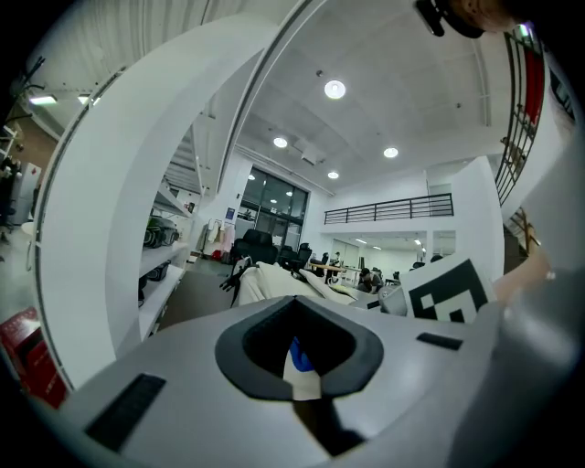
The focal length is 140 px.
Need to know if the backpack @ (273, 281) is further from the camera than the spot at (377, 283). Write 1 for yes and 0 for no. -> 0
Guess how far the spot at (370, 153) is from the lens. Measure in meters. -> around 4.99 m
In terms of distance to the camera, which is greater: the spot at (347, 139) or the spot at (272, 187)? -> the spot at (272, 187)
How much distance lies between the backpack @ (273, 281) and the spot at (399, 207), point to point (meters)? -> around 6.05 m
